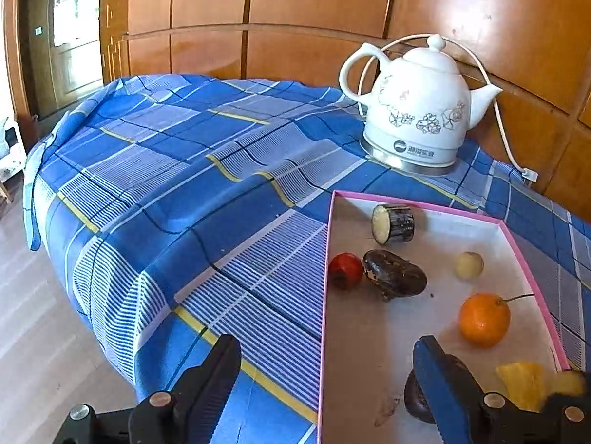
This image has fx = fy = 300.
How much jaw opening does the dark fruit at (346, 269) require? No need to be exact. Tell me briefly. Answer: About 26 mm across.
Which one's nearer, the white electric kettle or the orange at (484, 315)? Tell me briefly. Answer: The orange is in front.
Camera-to-dark fruit at (346, 269) range? No need to be exact. Tell me briefly. Answer: Around 216 mm.
